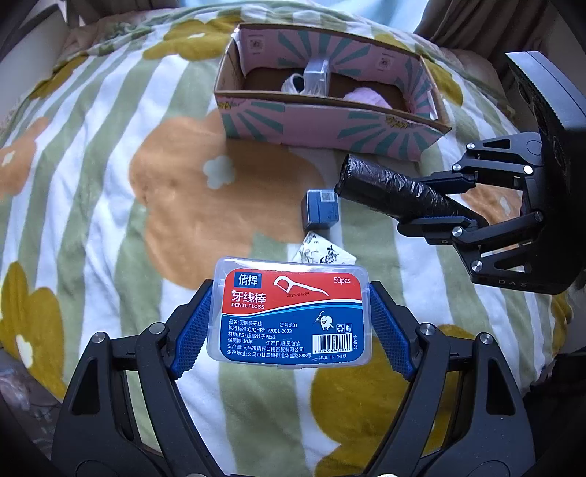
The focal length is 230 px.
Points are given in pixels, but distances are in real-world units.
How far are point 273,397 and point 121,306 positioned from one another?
0.785ft

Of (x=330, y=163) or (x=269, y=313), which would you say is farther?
(x=330, y=163)

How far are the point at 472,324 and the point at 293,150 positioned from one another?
383mm

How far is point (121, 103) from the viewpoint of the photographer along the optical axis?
12.33 inches

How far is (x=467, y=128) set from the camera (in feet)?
1.047

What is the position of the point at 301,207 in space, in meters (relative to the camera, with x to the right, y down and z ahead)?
(0.014, -0.041, 0.282)

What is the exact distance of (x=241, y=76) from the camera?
0.311 meters

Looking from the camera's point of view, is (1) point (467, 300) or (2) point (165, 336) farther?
(1) point (467, 300)

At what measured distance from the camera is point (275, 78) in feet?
1.081

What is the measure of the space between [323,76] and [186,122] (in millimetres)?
233

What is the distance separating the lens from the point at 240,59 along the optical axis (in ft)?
0.956

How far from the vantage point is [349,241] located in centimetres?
27.8

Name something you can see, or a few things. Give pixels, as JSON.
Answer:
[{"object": "clear little case", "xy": [316, 76]}, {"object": "blanket", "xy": [109, 183]}]

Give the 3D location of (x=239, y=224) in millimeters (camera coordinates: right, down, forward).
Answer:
(-65, -20, 277)

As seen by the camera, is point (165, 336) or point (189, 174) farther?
point (189, 174)

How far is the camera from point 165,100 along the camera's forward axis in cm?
31.8

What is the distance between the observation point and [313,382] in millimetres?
222

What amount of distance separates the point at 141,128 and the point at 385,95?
1.488 feet
